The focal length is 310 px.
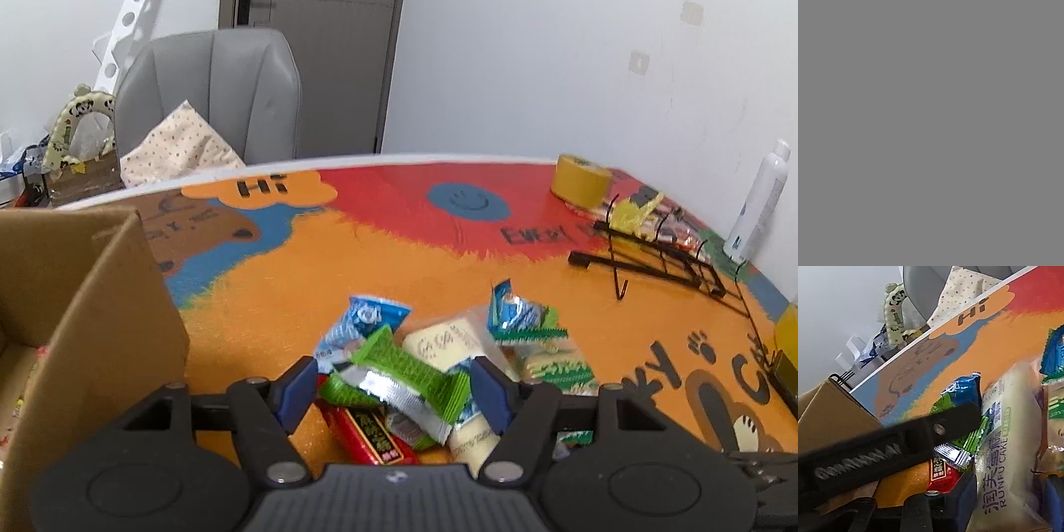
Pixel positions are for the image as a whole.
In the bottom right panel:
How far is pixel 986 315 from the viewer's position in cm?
40.8

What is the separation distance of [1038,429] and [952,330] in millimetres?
312

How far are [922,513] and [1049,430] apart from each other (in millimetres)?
102

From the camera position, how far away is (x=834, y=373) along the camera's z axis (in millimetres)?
2507

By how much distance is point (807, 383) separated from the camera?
263.2 centimetres

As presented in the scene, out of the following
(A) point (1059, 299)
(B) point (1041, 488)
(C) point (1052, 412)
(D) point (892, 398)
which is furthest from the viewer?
(D) point (892, 398)

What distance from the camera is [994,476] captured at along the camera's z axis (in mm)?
152

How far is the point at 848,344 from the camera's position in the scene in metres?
2.234

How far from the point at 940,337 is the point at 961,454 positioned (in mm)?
302

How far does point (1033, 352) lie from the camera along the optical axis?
268 mm

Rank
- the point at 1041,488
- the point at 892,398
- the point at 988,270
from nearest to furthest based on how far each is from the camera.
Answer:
the point at 1041,488
the point at 892,398
the point at 988,270

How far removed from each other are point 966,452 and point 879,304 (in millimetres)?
2037

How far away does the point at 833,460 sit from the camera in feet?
0.385

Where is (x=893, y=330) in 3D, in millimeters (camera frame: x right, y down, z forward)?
(-225, -393, 1781)

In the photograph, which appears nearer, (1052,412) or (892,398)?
(1052,412)

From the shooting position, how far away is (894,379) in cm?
48.2

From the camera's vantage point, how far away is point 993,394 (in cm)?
21.0

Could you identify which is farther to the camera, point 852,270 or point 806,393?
point 852,270

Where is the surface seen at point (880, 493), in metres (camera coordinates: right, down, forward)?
(-0.051, 0.088, 0.287)

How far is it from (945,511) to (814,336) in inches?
96.86

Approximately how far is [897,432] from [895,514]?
1.64 inches

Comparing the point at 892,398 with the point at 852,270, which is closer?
the point at 892,398

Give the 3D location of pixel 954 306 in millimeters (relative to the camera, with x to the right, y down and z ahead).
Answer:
(67, -296, 979)
